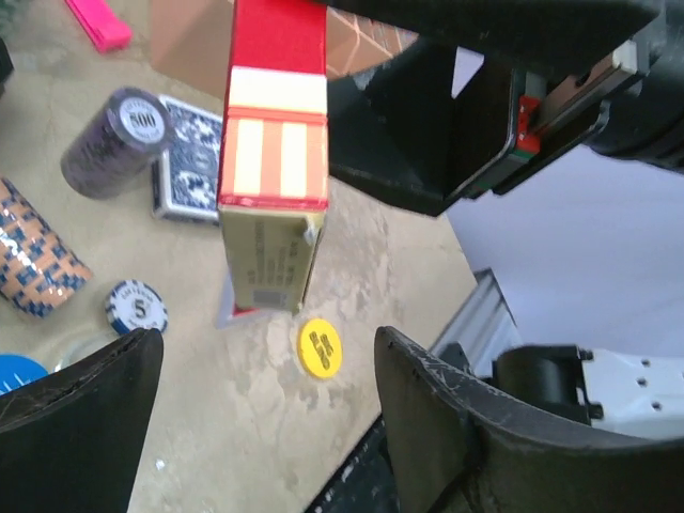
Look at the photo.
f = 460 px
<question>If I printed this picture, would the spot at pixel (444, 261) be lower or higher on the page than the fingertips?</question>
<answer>Higher</answer>
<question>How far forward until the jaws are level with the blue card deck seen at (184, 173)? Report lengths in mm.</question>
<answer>182 mm</answer>
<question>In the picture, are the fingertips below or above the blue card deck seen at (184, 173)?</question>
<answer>Below</answer>
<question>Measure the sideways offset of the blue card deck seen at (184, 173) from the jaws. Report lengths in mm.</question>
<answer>Left: 67 mm</answer>
